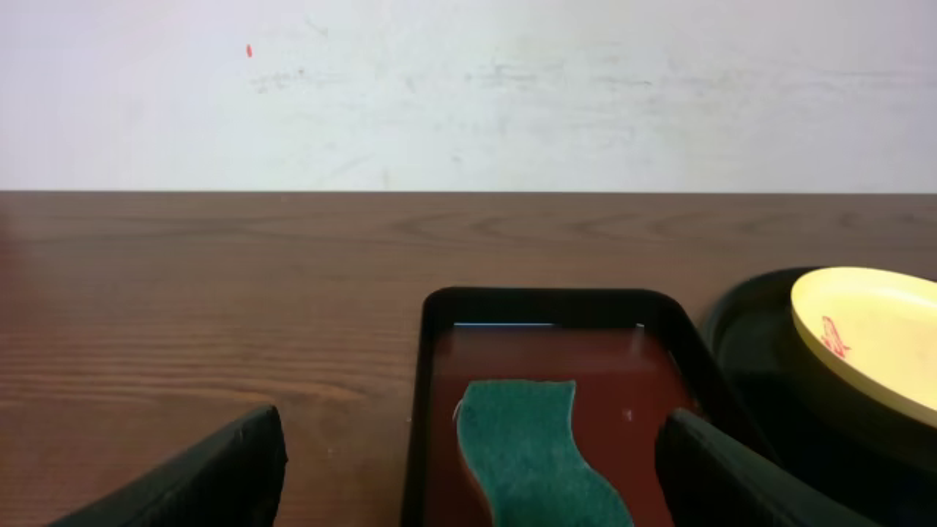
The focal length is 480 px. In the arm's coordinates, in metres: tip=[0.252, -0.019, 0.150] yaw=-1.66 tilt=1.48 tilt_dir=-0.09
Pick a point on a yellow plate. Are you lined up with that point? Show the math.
Yellow plate: at (864, 308)
Spot straight below the gripper: below the image
Offset right in the image: about 0.334 m
Offset up in the image: about 0.258 m
Image right, in the arm's axes = (cos(yaw), sin(yaw)) = (cos(-1.66), sin(-1.66)) = (-0.089, -0.996)
Image up, in the arm's axes = (-sin(yaw), cos(yaw)) = (0.996, -0.089)
Move = offset right * image right + offset up * image up = 0.334 * (-0.089, -0.996) + 0.258 * (0.996, -0.089) = (0.227, -0.356) m
Goal = tip + move = (0.252, -0.019) + (0.227, -0.356) = (0.479, -0.375) m
Length of the move = sqrt(0.227^2 + (-0.356)^2) = 0.422 m
Lined up (within 0.02 m)? 0.422 >= 0.02, so no
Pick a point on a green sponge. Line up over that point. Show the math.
Green sponge: at (545, 491)
Spot straight below the gripper: below the image
Offset right in the image: about 0.041 m
Offset up in the image: about 0.077 m
Image right, in the arm's axes = (cos(yaw), sin(yaw)) = (cos(-1.66), sin(-1.66)) = (-0.089, -0.996)
Image up, in the arm's axes = (-sin(yaw), cos(yaw)) = (0.996, -0.089)
Move = offset right * image right + offset up * image up = 0.041 * (-0.089, -0.996) + 0.077 * (0.996, -0.089) = (0.073, -0.048) m
Goal = tip + move = (0.252, -0.019) + (0.073, -0.048) = (0.325, -0.067) m
Length of the move = sqrt(0.073^2 + (-0.048)^2) = 0.087 m
Lined up before the move (within 0.02 m)? 0.087 >= 0.02, so no
